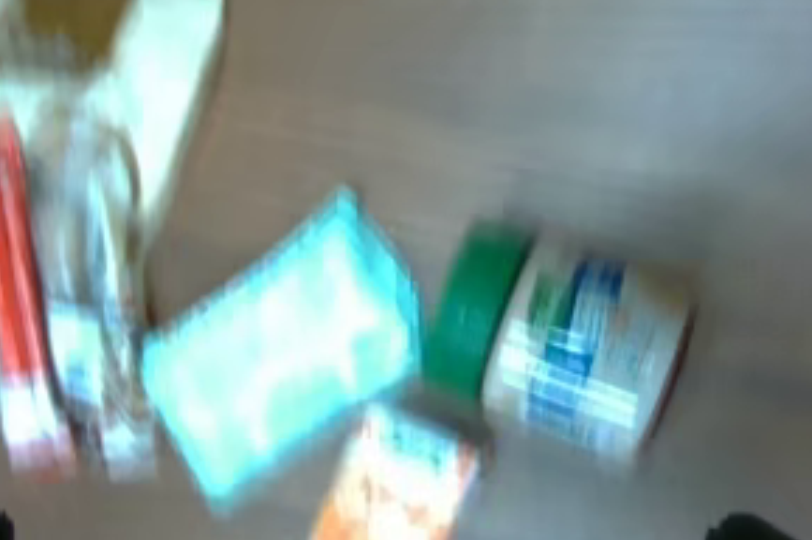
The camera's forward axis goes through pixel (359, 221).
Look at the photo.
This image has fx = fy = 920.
- Relative to the camera, what is the 3D location of the teal packet? Give three values in cm along the axes x right, y up, z forward.
= (-3.0, -5.4, 39.4)
- Report the vector from the camera to the jar as three numbers in cm, with axes x right, y up, z forward.
= (6.9, -3.9, 31.8)
- Estimate the camera-relative 3D coordinates of the green lid. Units: cm. Axes: x right, y up, z forward.
= (5.2, -1.0, 34.8)
